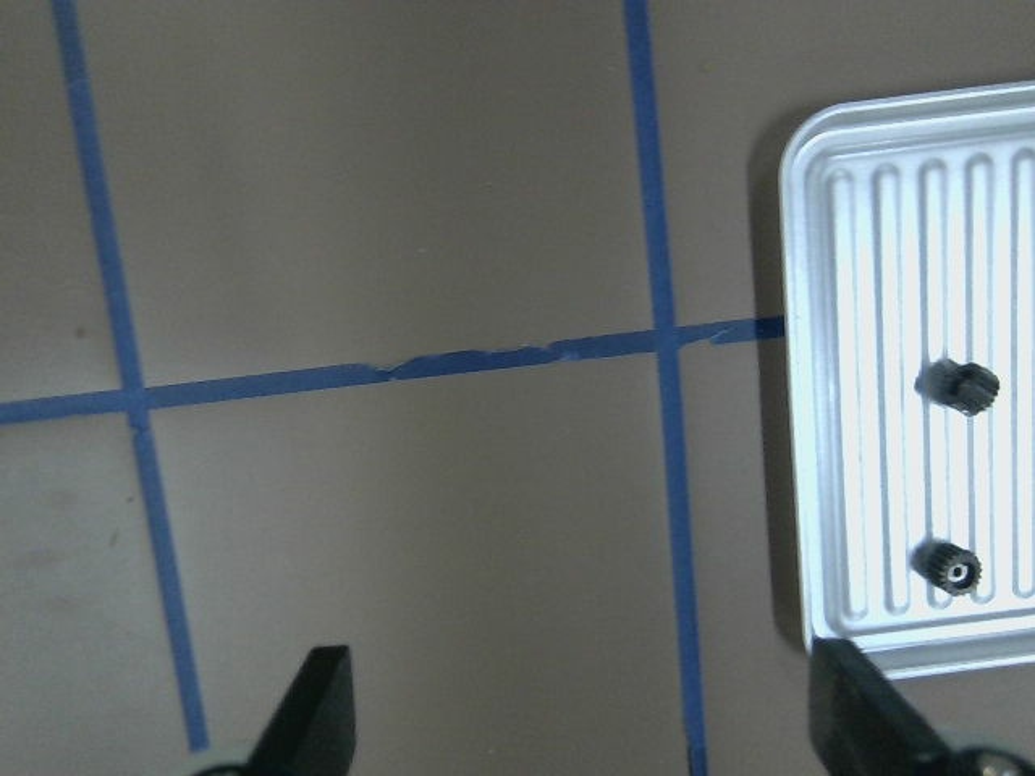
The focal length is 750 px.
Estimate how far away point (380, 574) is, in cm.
35.5
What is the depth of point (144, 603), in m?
0.357
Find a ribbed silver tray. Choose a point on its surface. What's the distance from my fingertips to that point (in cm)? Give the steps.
Where the fingertips would meet: at (576, 658), depth ≈ 16.0 cm
Ribbed silver tray: at (857, 324), depth ≈ 33.5 cm
Forward = object depth − fingertip depth = 33.5 − 16.0 = 17.5 cm
Right of the fingertips ≈ 13.8 cm
Down from the fingertips ≈ -8.6 cm
Straight-line distance = √(forward² + right² + down²) = √(17.5² + 13.8² + (-8.6)²) = 23.9 cm
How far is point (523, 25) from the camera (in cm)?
31.6
